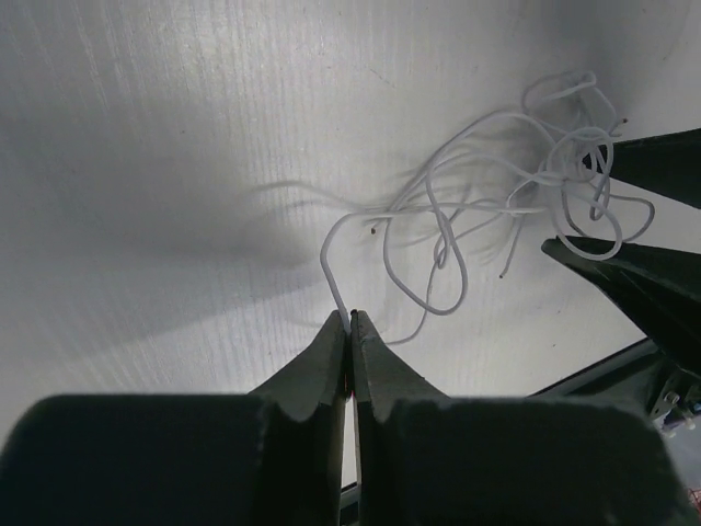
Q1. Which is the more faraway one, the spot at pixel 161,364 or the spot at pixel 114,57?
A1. the spot at pixel 161,364

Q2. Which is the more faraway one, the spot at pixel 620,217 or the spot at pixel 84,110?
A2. the spot at pixel 620,217

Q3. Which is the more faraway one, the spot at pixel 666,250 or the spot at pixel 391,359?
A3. the spot at pixel 666,250

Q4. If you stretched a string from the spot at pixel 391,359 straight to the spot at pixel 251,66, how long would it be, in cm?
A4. 8.5 centimetres

